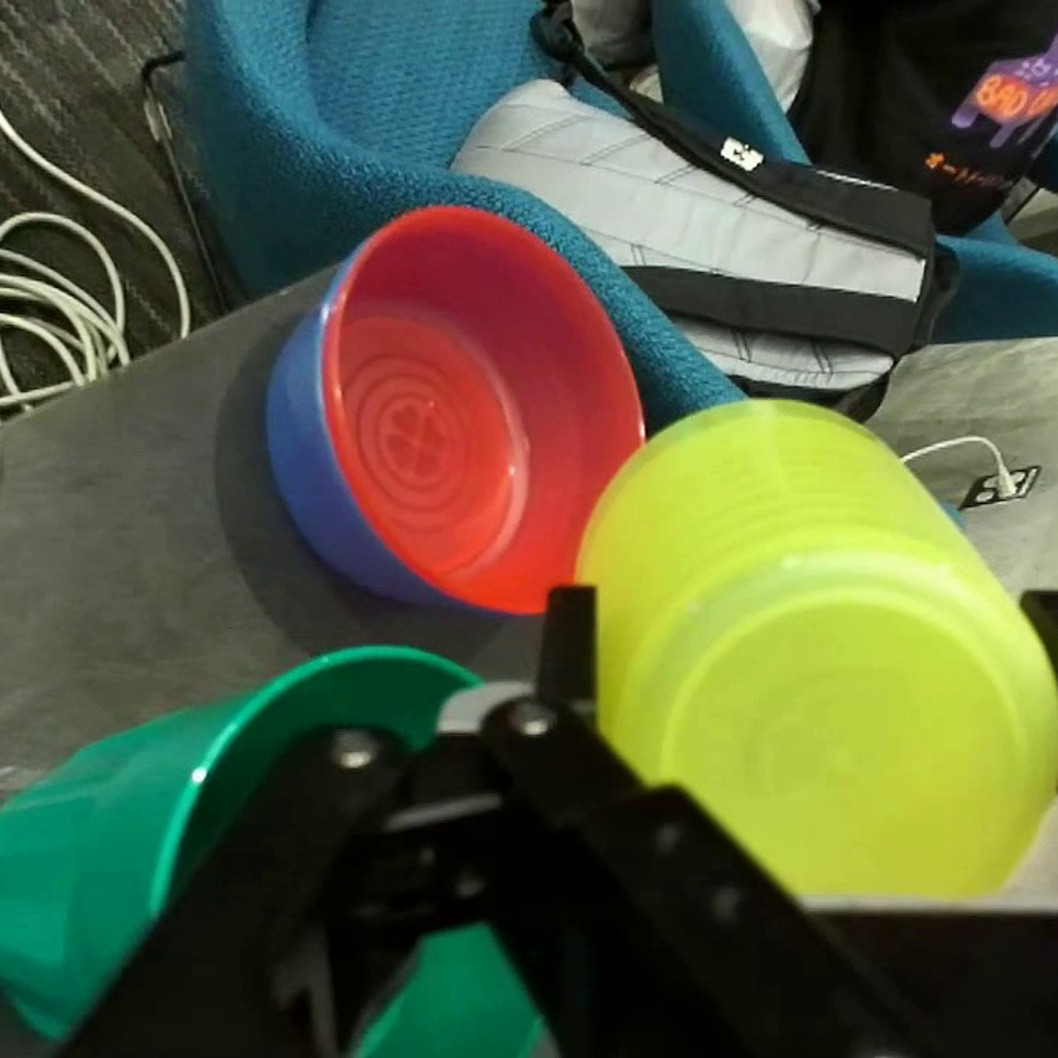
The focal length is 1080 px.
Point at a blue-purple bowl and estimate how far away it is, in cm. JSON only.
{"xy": [307, 443], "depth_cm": 27.6}
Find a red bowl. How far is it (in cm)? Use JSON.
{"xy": [484, 412], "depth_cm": 35.7}
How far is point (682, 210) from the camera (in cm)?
100.5
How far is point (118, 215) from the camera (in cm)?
120.0
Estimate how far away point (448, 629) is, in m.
0.351
